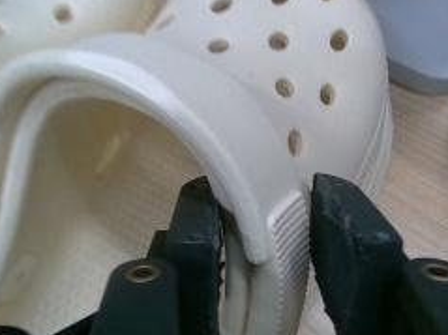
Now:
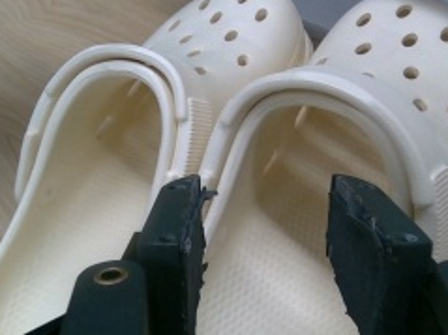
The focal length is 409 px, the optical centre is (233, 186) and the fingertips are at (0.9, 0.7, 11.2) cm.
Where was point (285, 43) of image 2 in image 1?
out of view
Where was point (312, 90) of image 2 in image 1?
[94, 82]
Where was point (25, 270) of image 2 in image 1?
out of view
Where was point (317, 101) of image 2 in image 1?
[114, 96]
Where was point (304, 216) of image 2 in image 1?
[152, 223]
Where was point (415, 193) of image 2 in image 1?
[247, 247]
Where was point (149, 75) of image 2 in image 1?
out of view
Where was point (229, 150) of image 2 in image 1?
[7, 159]
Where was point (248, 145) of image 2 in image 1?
[34, 149]
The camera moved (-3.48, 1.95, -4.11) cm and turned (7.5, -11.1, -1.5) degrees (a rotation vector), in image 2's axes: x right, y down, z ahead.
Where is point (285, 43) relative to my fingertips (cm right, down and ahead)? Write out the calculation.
In image 1: out of view, so can't triangulate
Estimated depth ≈ 21.8 cm
Right of the camera = (x − centre x) × depth / focal length = (285 − 233) × 21.8 / 409 = 2.8 cm
Down from the camera = (y − centre y) × depth / focal length = (43 − 186) × 21.8 / 409 = -7.6 cm
Offset = (right, down, depth) − fingertips = (2.8, -7.6, 21.8) − (0.9, 0.7, 11.2) = (1.9, -8.3, 10.6) cm
Between the fingers? no
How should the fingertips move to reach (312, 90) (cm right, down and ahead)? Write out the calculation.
In image 1: (94, 82)
Lens distortion: small
Without the rotation = (94, 82) rotated by (-7.5, 11.1, 1.5) degrees = (182, 139)
Shift in x = 182 − 312 = -130 px
Pixels from centre = 182 − 233 = -51 px
Depth = (focal length × move right − pixels from centre × move ahead) / shift = (409 × (-3.48) − (-51) × (-4.11)) / (-130) = (-1423.32 − 209.61) / (-130) = -1632.93 / (-130) = 12.6 cm
Right of the camera = (x − centre x) × depth / focal length = (312 − 233) × 12.6 / 409 = 2.4 cm
Down from the camera = (y − centre y) × depth / focal length = (90 − 186) × 12.6 / 409 = -3.0 cm
Offset = (right, down, depth) − fingertips = (2.4, -3.0, 12.6) − (0.9, 0.7, 11.2) = (1.5, -3.7, 1.4) cm
Between the fingers? no
